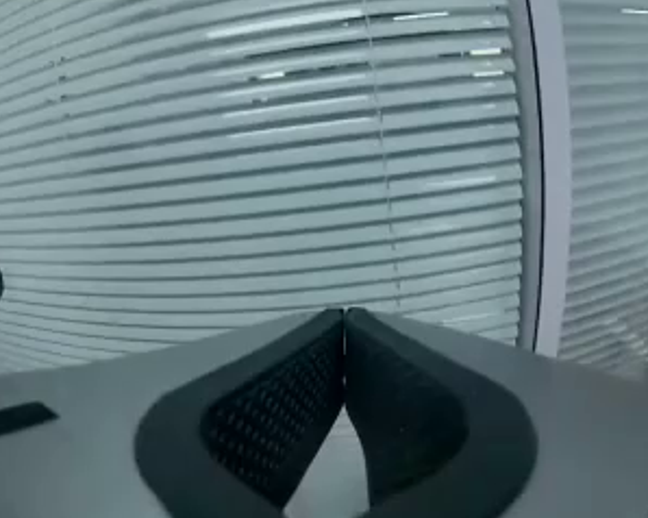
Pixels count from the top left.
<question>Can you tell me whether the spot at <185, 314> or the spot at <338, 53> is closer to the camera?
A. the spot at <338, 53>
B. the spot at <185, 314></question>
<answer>A</answer>
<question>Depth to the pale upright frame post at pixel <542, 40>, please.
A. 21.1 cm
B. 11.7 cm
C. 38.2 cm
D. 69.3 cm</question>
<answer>A</answer>
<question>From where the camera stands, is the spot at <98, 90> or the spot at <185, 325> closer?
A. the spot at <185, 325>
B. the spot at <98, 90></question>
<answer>B</answer>
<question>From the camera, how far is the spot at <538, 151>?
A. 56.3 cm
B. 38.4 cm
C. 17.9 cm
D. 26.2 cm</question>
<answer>D</answer>
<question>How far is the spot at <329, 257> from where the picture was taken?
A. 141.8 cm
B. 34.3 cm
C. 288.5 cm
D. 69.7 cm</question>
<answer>B</answer>
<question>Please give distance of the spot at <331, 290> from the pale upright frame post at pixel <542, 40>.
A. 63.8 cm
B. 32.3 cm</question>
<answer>B</answer>
